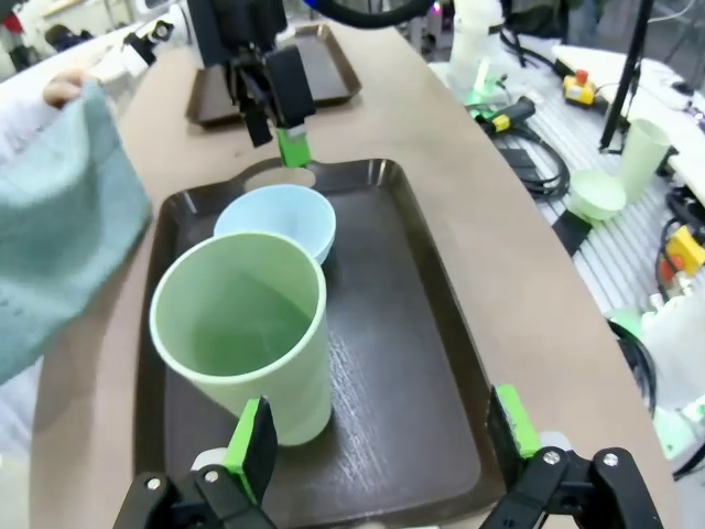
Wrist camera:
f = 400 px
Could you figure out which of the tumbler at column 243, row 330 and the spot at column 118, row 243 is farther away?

spot at column 118, row 243

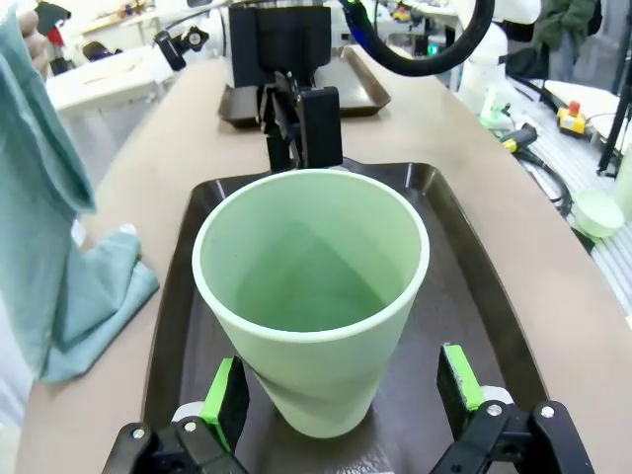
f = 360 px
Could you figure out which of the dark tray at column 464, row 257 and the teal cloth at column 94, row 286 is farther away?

dark tray

